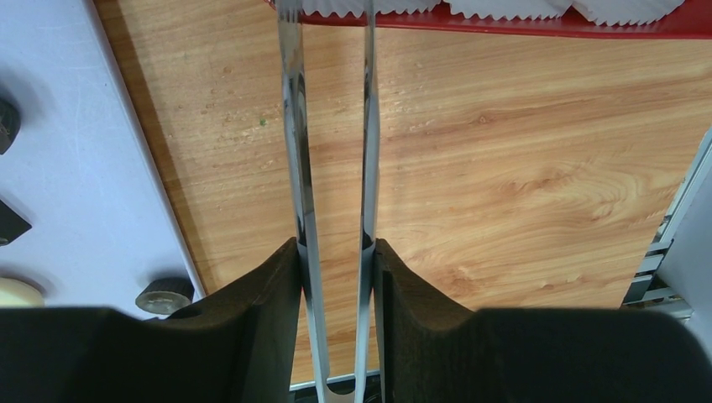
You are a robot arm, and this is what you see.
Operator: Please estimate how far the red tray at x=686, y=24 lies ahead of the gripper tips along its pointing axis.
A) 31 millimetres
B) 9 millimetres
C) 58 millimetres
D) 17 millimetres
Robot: C)
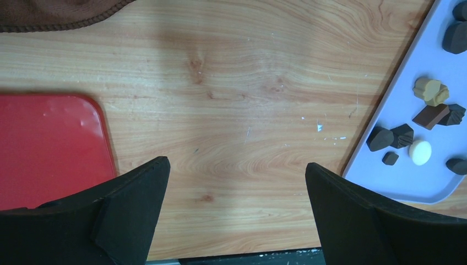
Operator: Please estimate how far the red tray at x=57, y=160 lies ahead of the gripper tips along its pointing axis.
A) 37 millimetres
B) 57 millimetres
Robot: B)
